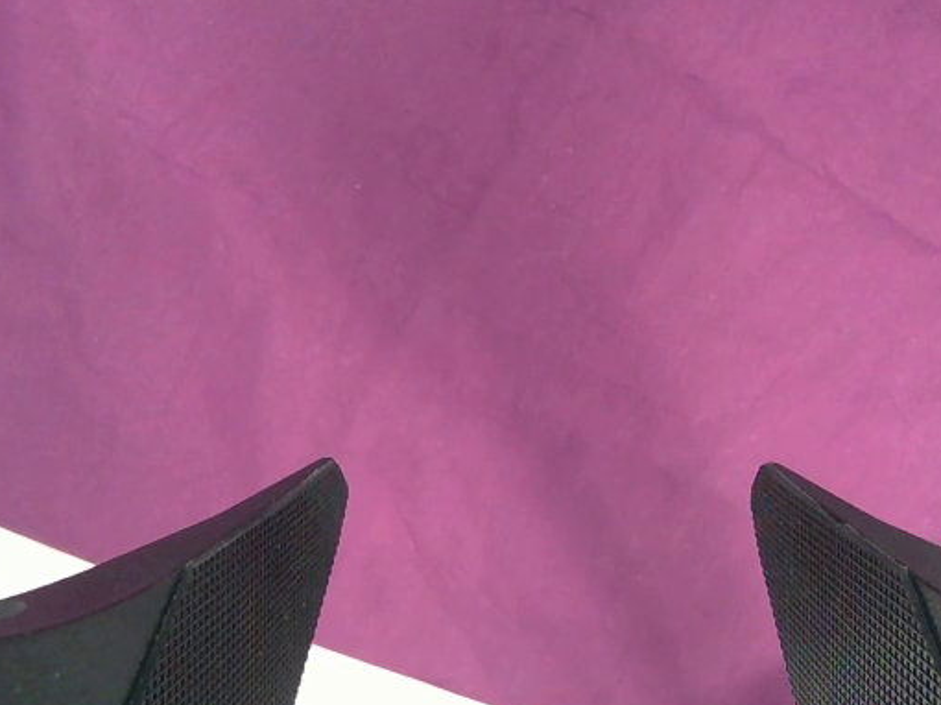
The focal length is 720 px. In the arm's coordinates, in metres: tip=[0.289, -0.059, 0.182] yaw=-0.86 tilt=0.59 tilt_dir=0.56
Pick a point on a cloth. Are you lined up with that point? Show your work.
Cloth: at (554, 231)
Spot straight below the gripper: (511, 321)
Offset right in the picture ≈ 0.018 m
Offset up in the picture ≈ 0.038 m
Picture right, in the arm's axes = (cos(yaw), sin(yaw)) = (cos(-0.86), sin(-0.86)) = (0.652, -0.758)
Picture up, in the arm's axes = (-sin(yaw), cos(yaw)) = (0.758, 0.652)
Move = offset right * picture right + offset up * picture up = 0.018 * (0.652, -0.758) + 0.038 * (0.758, 0.652) = (0.041, 0.011) m
New position = tip + move = (0.289, -0.059) + (0.041, 0.011) = (0.330, -0.048) m
Distance to move = sqrt(0.041^2 + 0.011^2) = 0.042 m
Lined up (within 0.02 m)? 0.042 >= 0.02, so no
